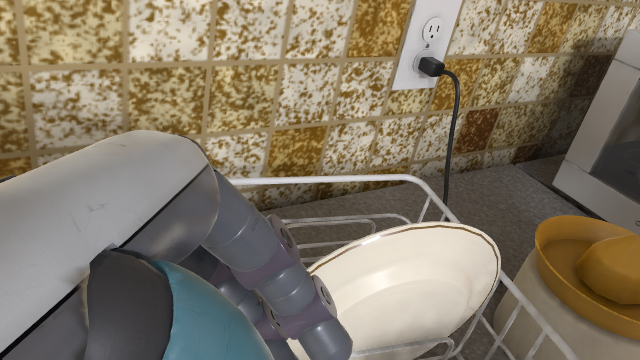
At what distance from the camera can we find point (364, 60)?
64.6 centimetres

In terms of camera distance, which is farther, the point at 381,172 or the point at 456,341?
the point at 381,172

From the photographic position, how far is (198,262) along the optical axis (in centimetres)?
19.9

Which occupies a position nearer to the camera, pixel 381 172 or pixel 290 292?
pixel 290 292

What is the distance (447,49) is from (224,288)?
58.0cm

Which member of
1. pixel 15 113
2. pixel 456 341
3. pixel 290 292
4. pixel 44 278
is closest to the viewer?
pixel 44 278

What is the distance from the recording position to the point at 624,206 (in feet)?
2.514

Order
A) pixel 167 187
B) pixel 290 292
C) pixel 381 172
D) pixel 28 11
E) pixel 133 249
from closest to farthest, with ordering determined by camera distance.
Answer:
1. pixel 133 249
2. pixel 167 187
3. pixel 290 292
4. pixel 28 11
5. pixel 381 172

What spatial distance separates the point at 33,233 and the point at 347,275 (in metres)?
0.269

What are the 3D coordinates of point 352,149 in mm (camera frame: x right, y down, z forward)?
(43, -41, 720)

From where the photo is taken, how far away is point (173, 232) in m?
0.122

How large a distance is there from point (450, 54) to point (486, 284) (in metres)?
0.399

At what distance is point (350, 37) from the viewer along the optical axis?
2.023 ft

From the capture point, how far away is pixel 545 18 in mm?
784

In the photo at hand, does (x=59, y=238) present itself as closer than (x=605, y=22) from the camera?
Yes

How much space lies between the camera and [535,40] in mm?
800

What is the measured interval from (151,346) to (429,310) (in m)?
0.313

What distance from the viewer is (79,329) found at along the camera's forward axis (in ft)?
0.268

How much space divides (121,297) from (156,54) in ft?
1.496

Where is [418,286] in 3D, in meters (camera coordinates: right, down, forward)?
(0.064, 0.070, 0.352)

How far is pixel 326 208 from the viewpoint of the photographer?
0.707 meters

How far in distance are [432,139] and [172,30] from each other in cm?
43.2

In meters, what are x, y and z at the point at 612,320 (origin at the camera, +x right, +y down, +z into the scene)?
(0.248, 0.119, 0.457)
